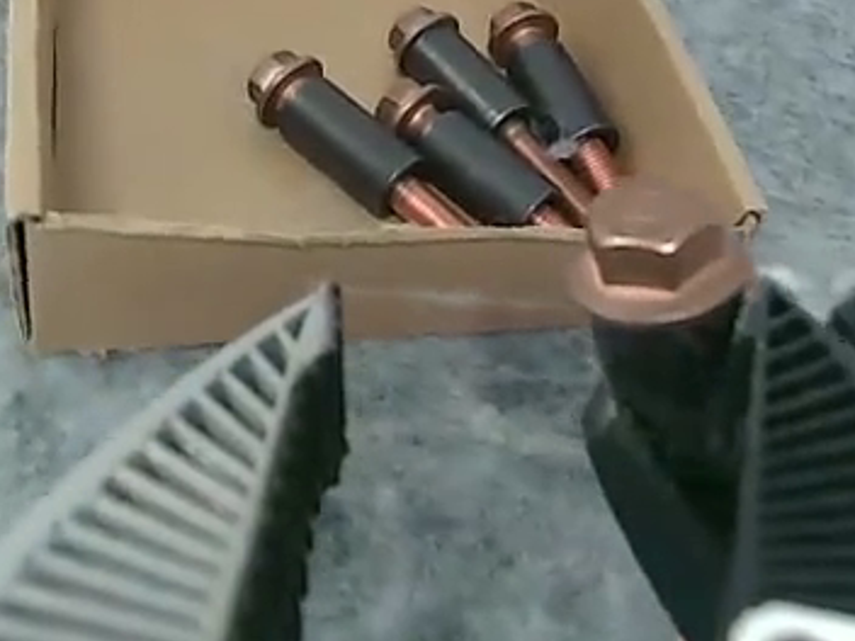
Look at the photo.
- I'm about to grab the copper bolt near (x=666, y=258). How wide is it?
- I'd estimate 2 cm.
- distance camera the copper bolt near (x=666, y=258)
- Close to 12 cm.
